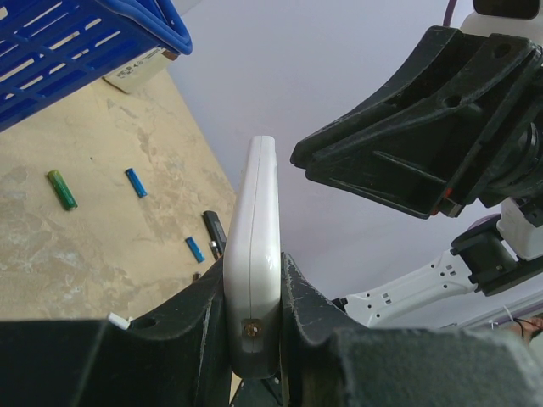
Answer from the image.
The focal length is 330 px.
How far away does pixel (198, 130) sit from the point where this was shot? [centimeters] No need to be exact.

82 cm.

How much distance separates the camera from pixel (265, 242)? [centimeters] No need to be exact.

10 cm.

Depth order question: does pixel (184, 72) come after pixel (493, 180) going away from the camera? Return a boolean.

True

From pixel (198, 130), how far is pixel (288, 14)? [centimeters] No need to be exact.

36 cm.

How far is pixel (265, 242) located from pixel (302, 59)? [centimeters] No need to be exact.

79 cm.

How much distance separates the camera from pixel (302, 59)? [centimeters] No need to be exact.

80 cm.

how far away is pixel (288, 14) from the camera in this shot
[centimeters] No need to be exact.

80 cm.

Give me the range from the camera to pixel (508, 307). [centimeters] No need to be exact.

75 cm.

